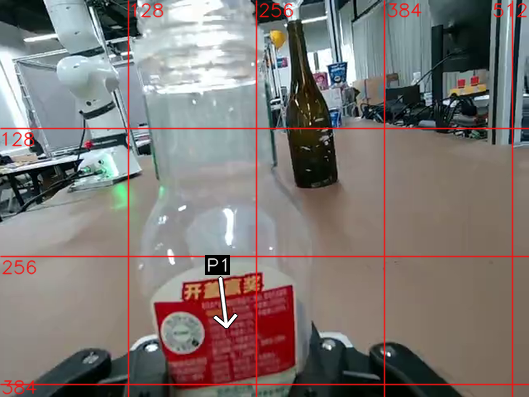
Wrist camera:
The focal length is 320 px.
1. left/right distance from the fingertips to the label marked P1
left: 0.2 cm
